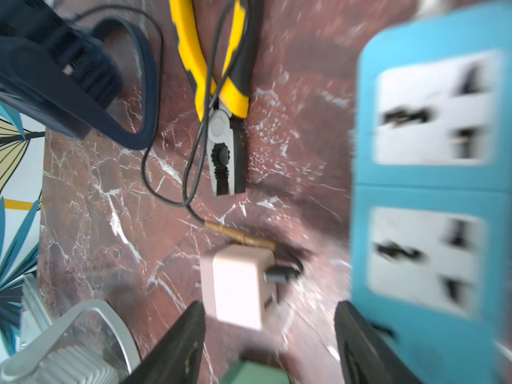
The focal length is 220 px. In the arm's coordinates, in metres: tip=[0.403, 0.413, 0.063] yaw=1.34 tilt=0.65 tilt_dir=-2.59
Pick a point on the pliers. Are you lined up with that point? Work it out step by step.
Pliers: pixel (226, 132)
Going straight down, the gripper lands at: (305, 275)
Offset right in the image: about -0.049 m
Offset up in the image: about 0.084 m
Image right, in the arm's axes = (cos(yaw), sin(yaw)) = (cos(1.34), sin(1.34)) = (0.229, 0.973)
Image up, in the arm's axes = (-sin(yaw), cos(yaw)) = (-0.973, 0.229)
Move = offset right * image right + offset up * image up = -0.049 * (0.229, 0.973) + 0.084 * (-0.973, 0.229) = (-0.093, -0.028) m
New position = tip + move = (0.403, 0.413) + (-0.093, -0.028) = (0.310, 0.385) m
Length of the move = sqrt((-0.093)^2 + (-0.028)^2) = 0.097 m
Lined up (within 0.02 m)? 0.097 >= 0.02, so no
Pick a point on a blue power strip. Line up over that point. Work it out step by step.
Blue power strip: pixel (448, 74)
Going straight down, the gripper lands at: (305, 275)
Offset right in the image: about 0.062 m
Offset up in the image: about 0.089 m
Image right, in the arm's axes = (cos(yaw), sin(yaw)) = (cos(1.34), sin(1.34)) = (0.229, 0.973)
Image up, in the arm's axes = (-sin(yaw), cos(yaw)) = (-0.973, 0.229)
Move = offset right * image right + offset up * image up = 0.062 * (0.229, 0.973) + 0.089 * (-0.973, 0.229) = (-0.072, 0.081) m
New position = tip + move = (0.403, 0.413) + (-0.072, 0.081) = (0.331, 0.494) m
Length of the move = sqrt((-0.072)^2 + 0.081^2) = 0.108 m
Lined up before moving (within 0.02 m)? 0.108 >= 0.02, so no
